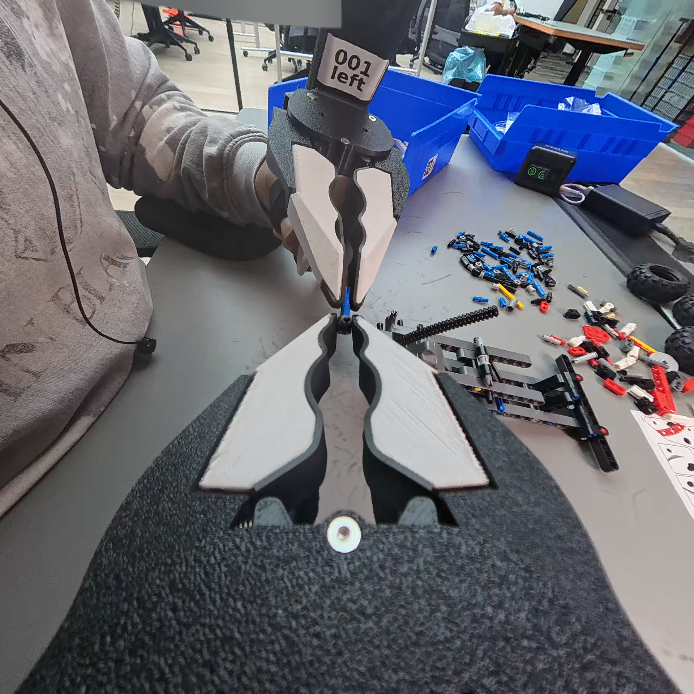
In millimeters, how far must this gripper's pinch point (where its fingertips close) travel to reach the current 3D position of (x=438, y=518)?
106

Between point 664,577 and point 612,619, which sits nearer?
point 612,619

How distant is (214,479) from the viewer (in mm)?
65

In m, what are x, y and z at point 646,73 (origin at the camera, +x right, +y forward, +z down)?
(3.857, 3.745, -3.522)

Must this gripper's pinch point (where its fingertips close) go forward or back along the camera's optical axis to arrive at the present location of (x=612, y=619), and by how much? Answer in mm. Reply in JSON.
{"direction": "back", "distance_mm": 107}

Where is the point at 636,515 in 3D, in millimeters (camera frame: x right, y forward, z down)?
(201, 203, 117)

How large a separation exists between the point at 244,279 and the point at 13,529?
23.6 cm

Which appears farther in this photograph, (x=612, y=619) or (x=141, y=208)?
(x=141, y=208)

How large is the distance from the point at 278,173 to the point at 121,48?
255 millimetres

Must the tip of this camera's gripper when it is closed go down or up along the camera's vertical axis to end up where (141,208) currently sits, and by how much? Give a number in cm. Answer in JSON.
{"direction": "up", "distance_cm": 14.5}

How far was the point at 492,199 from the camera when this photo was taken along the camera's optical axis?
48.4cm

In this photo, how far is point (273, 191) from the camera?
0.232 metres

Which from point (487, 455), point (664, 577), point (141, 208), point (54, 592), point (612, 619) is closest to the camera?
point (612, 619)

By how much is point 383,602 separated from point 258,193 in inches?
11.84

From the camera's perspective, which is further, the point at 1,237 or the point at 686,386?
the point at 686,386

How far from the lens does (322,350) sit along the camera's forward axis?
10.7 cm

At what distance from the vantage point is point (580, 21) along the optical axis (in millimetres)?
4517

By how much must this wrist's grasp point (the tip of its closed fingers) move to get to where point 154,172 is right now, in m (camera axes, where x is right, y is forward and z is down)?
(-0.202, 0.153, -0.169)

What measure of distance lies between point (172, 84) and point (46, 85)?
16.8 centimetres

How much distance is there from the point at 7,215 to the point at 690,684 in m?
0.437

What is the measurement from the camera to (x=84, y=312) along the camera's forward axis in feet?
0.668

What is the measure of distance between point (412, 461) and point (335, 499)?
0.142m

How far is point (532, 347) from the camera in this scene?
0.289 meters

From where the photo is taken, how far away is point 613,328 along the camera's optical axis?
31.1 centimetres

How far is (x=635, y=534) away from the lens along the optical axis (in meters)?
0.195

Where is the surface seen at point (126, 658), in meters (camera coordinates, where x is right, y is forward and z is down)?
(-0.029, 0.039, 0.042)

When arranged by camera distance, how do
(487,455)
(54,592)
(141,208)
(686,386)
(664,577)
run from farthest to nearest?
(141,208) → (686,386) → (664,577) → (54,592) → (487,455)
